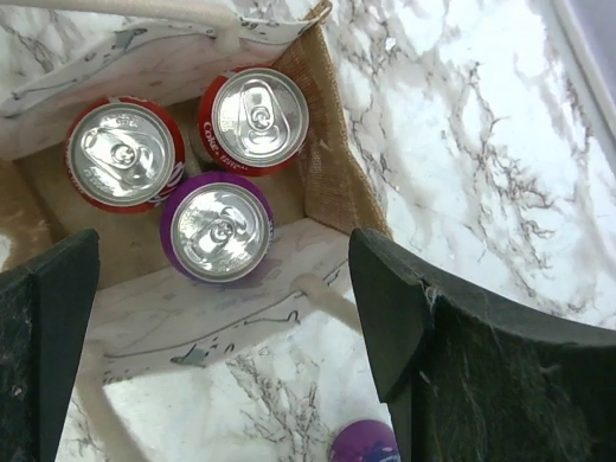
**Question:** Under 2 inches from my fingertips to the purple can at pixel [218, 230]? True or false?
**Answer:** false

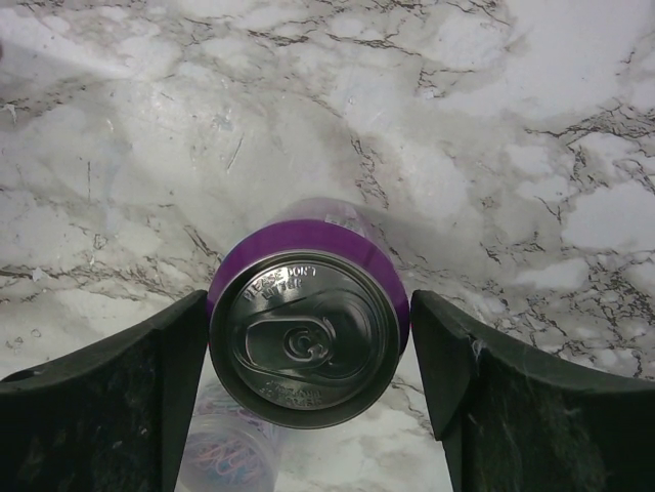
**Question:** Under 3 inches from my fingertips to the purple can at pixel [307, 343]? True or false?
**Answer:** true

